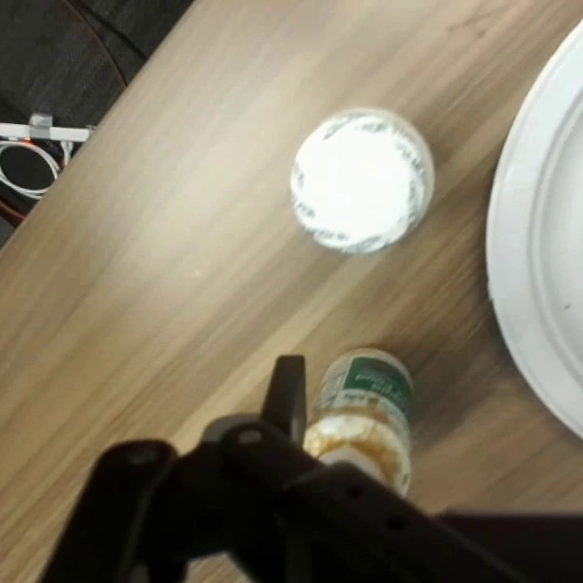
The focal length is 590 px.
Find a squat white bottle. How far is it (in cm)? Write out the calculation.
Position in the image: (362, 179)
Edge pixels: (312, 131), (411, 230)
Span in the image = sqrt((411 - 312)**2 + (230 - 131)**2) = 140 px
Physical span ~ 4.0 cm
Distance = focal length * physical span / span in the image = 590 * 4.0 / 140 = 16.9 cm
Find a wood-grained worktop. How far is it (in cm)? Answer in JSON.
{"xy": [156, 282], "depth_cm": 27.2}
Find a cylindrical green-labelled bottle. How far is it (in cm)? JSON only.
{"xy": [372, 385], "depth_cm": 22.5}
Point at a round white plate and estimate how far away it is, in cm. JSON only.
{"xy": [521, 242], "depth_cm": 23.1}
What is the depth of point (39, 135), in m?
1.325
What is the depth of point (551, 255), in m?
0.244
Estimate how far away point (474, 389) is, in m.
0.270
